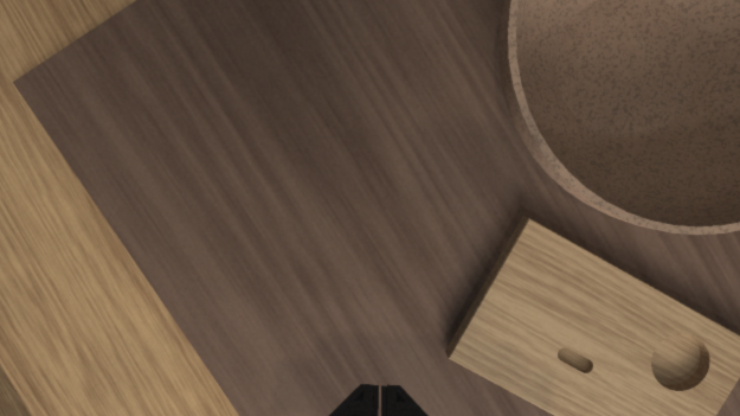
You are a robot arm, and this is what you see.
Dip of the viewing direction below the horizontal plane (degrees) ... 85°
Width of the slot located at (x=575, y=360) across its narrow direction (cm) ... 0.7 cm
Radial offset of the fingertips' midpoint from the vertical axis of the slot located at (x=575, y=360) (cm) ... 8.9 cm
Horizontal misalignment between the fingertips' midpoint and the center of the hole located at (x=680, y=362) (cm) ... 13.6 cm
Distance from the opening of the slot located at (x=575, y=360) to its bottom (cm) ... 0.4 cm
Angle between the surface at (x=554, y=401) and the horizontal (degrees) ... 0°
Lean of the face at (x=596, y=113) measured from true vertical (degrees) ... 90°
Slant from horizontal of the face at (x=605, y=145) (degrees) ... 31°
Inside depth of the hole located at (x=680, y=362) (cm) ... 0.6 cm
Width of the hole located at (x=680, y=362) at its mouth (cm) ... 2.6 cm
